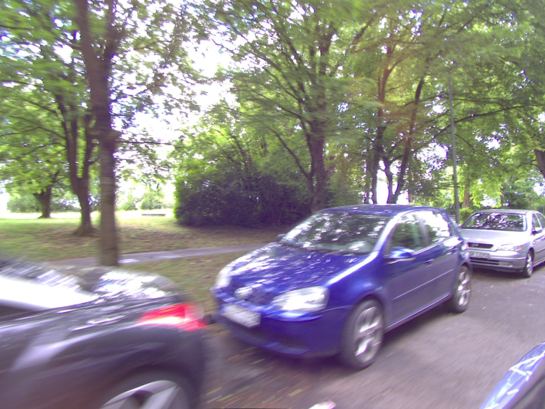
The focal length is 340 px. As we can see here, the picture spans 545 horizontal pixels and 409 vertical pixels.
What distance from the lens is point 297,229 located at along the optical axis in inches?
188

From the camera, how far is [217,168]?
1699cm

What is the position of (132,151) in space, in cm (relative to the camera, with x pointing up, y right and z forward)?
(264, -731, 1713)

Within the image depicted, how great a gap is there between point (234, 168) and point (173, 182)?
4610mm

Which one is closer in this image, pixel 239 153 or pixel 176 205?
pixel 176 205

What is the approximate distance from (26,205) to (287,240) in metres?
48.5

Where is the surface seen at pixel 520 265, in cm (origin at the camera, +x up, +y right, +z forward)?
(-121, 509, 734)

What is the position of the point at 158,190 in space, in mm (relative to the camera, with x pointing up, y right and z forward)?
(2577, -21231, 61469)

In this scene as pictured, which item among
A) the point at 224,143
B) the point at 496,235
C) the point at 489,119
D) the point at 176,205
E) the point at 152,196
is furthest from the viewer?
the point at 152,196

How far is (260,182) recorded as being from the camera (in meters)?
20.7

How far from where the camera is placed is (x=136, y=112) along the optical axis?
17.0 ft

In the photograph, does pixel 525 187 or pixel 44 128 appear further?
pixel 525 187

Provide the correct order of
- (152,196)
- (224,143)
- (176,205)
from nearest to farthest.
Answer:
(176,205), (224,143), (152,196)

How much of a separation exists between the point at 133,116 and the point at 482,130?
16.4m

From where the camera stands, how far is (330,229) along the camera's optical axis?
5.35 m

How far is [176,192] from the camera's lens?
1713cm

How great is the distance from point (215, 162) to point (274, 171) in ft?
11.2

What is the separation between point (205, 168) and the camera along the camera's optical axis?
60.8 ft

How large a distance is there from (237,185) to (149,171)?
19.5ft

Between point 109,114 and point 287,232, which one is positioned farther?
point 109,114

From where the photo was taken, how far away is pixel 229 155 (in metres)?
19.4

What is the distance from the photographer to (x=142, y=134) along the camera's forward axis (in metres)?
16.5

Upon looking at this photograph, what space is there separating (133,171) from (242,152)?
18.8ft
